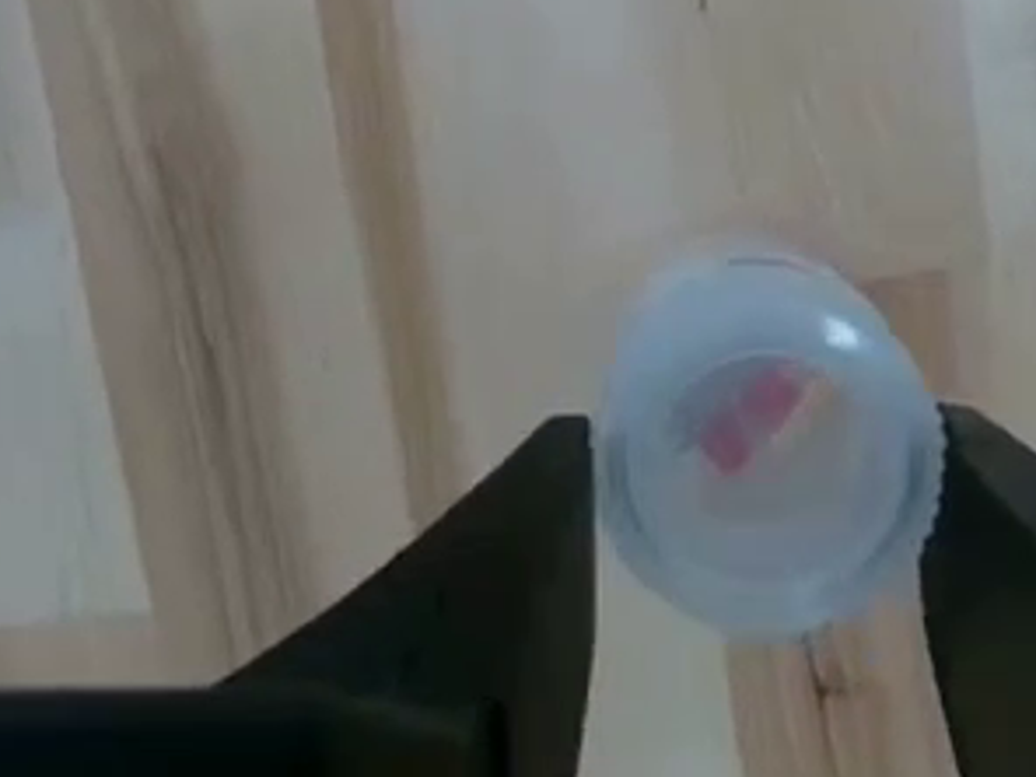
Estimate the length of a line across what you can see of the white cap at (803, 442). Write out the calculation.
Real size ≈ 2.9 cm
Edges: (596, 442), (939, 442)
Size in the image = 939 - 596 = 343 px
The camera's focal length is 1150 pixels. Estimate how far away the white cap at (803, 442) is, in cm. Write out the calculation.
Distance = focal length × real size / size in the image = 1150 × 2.9 / 343 = 9.7 cm
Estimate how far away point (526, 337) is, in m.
0.159
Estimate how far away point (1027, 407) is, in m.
0.153
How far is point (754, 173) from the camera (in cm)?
15.2
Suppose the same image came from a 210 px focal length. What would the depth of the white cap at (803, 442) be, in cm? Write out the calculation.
Distance = focal length × real size / size in the image = 210 × 2.9 / 343 = 1.8 cm
